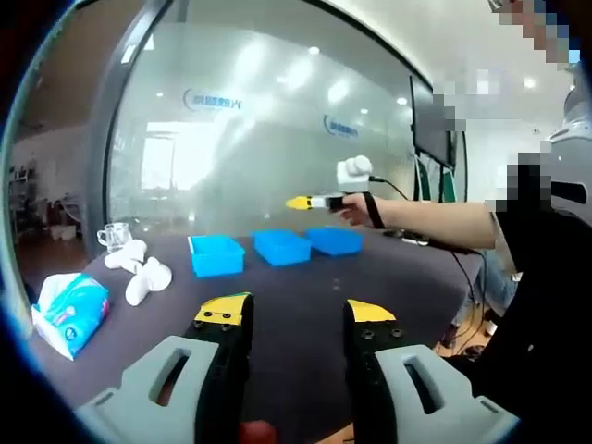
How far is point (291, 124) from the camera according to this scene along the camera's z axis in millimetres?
796

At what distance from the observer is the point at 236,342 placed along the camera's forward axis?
0.214 feet

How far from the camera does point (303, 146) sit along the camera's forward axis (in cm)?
84.6

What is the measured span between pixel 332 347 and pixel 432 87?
2.547 m

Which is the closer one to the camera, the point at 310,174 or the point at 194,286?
the point at 194,286

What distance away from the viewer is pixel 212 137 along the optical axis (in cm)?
63.7

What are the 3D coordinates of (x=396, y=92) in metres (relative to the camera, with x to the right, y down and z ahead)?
(0.741, -0.962, 1.180)

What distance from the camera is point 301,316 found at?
27.3cm

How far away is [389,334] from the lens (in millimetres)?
68

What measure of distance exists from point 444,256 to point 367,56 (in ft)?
4.357

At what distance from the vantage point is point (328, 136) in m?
0.907

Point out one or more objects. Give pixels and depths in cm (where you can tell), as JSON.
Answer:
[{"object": "frosted glass wall", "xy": [258, 139]}, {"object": "dark worktop", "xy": [297, 287], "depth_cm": 37.3}]

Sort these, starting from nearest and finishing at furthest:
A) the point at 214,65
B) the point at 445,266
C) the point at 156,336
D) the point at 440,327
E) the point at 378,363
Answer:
the point at 378,363 → the point at 156,336 → the point at 440,327 → the point at 445,266 → the point at 214,65

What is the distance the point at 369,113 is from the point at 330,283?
42.03 inches

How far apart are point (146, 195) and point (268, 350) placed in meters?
0.661

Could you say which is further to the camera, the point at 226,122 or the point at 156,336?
the point at 226,122

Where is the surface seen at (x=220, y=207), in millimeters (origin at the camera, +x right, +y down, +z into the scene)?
(-305, -29, 699)

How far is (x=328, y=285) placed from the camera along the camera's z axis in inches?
15.09
